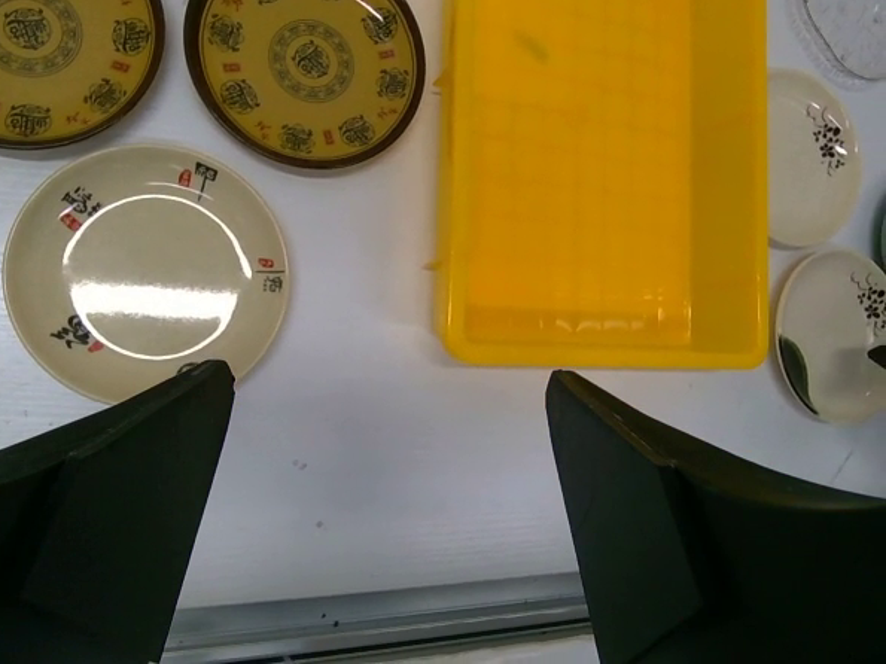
tool tip to the flowered plate @ column 146, row 265, distance please
Tell me briefly. Answer: My estimate: 0.249 metres.
How far forward is the patterned plate @ column 306, row 52, measured from the fingertips along where the gripper points? Tell me briefly. Answer: Around 0.287 metres forward.
If you want to line up with the patterned plate @ column 306, row 52, is it a left or a right move? Answer in a sentence. Answer: I'm going with left.
